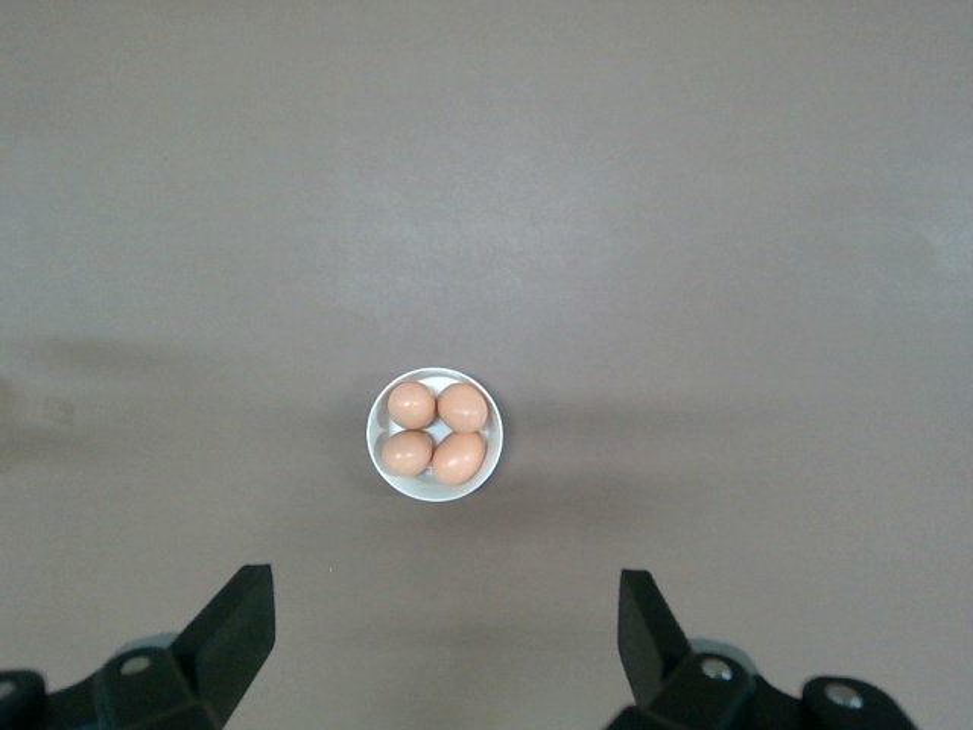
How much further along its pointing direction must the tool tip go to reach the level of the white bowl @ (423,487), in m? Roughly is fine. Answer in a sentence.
Depth-wise, along the approach, the white bowl @ (423,487) lies in front of the fingers by 0.36 m.
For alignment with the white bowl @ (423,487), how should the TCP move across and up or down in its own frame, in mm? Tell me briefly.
You'd move 46 mm left and 92 mm down.
